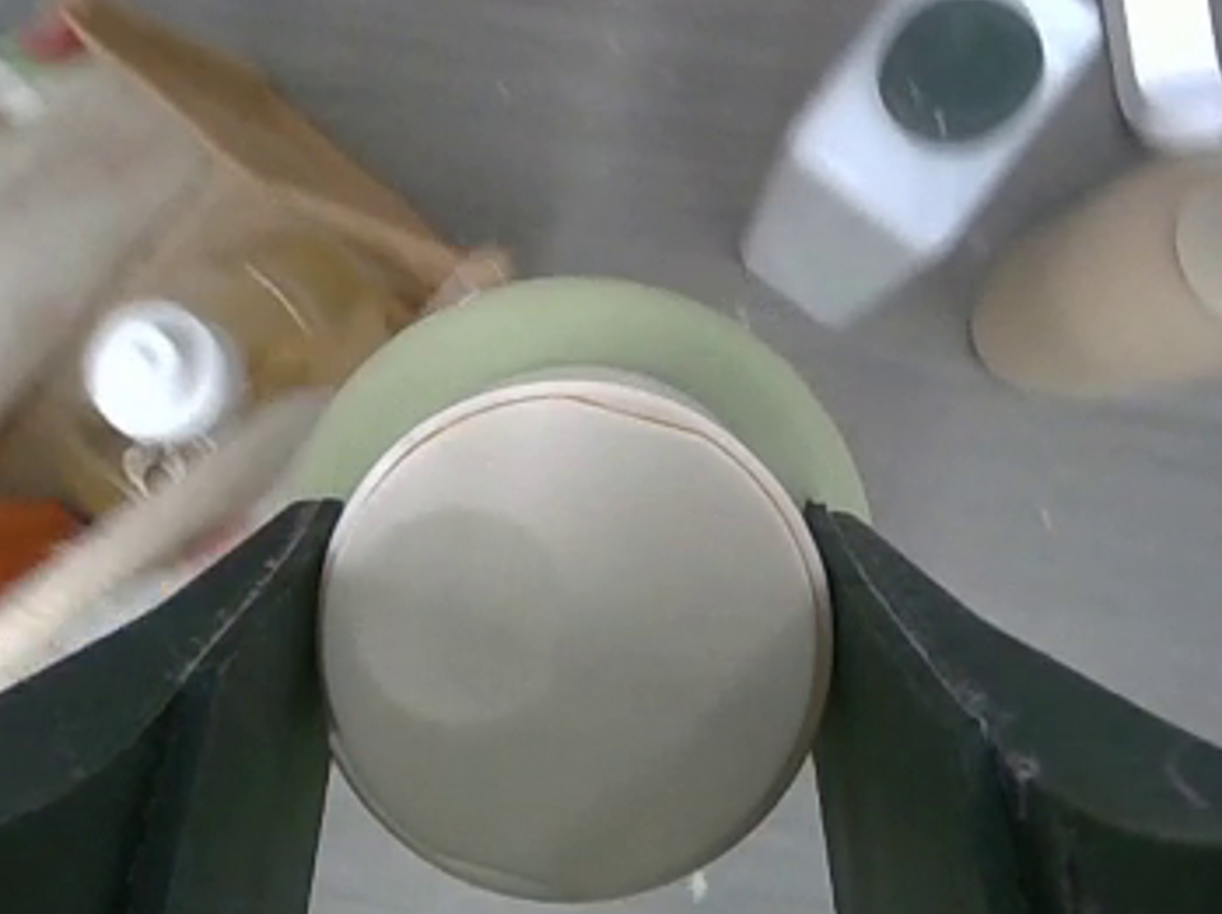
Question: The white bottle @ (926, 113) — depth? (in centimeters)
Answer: 30.8

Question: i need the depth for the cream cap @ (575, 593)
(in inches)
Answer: 4.8

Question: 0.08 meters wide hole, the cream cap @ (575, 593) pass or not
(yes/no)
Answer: Yes.

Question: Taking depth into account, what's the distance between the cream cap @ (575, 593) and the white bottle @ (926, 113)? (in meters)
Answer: 0.215

